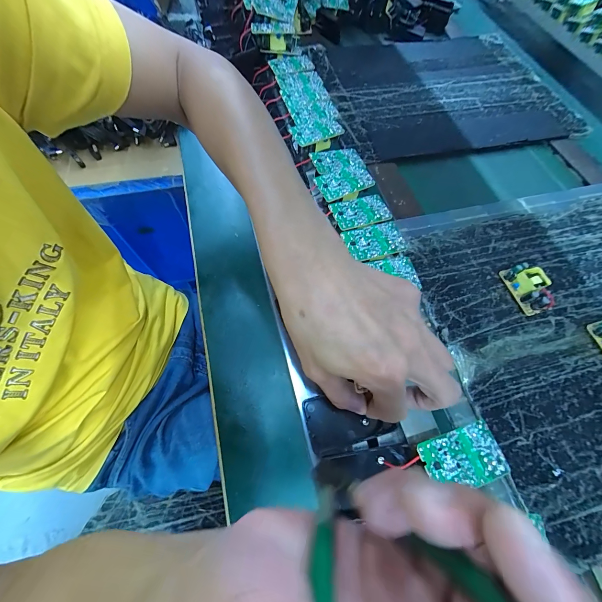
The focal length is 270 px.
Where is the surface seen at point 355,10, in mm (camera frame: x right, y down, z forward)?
(127, -680, 638)

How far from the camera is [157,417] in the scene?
380mm

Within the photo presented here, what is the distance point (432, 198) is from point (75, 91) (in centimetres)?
42.7

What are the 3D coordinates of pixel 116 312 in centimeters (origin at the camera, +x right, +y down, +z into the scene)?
(-24.1, 1.5, 35.5)

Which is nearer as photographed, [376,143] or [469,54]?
[376,143]

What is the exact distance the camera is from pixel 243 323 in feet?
1.106

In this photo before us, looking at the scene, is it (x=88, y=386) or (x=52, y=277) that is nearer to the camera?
(x=52, y=277)

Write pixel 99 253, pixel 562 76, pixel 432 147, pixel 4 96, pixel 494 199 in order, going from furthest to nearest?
pixel 562 76 > pixel 432 147 > pixel 494 199 > pixel 99 253 > pixel 4 96

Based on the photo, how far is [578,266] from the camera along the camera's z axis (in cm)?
36.8

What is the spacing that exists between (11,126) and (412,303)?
30.2 centimetres

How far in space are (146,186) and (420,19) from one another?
2.357 feet

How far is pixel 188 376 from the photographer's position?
1.379 feet

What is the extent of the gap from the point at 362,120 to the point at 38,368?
1.878 ft

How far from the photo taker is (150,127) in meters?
0.462

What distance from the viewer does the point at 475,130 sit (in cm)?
48.9

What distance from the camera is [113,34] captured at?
7.65 inches

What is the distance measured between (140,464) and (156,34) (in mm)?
471

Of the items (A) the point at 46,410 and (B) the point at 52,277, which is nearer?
(B) the point at 52,277

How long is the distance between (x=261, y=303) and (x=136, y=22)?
0.903 ft

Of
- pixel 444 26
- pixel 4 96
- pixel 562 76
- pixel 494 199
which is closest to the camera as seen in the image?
pixel 4 96

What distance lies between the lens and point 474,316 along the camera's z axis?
12.97 inches

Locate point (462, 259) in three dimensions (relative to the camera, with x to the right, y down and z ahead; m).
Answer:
(0.216, -0.055, 0.365)

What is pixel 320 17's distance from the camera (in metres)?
0.608
